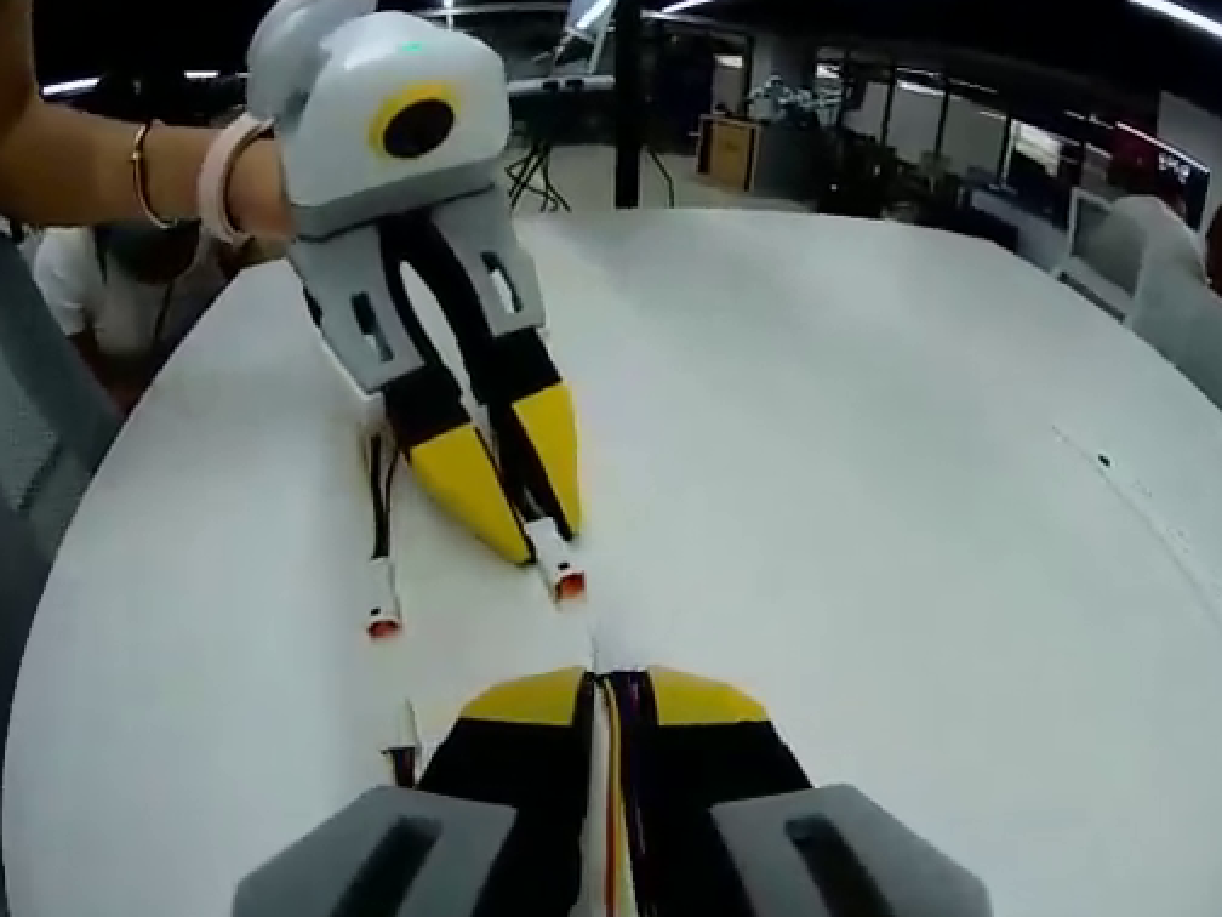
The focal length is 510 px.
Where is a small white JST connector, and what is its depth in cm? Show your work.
Location: (563, 573)
Opposite edges: (536, 519), (575, 597)
Apparent size = sqrt((575 - 536)^2 + (597 - 519)^2) = 87 px
Physical size: about 2.9 cm
Distance = focal length * physical size / apparent size = 510 * 2.9 / 87 = 17.0 cm
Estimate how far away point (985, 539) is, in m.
0.17
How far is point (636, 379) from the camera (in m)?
0.25
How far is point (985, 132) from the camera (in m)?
3.03
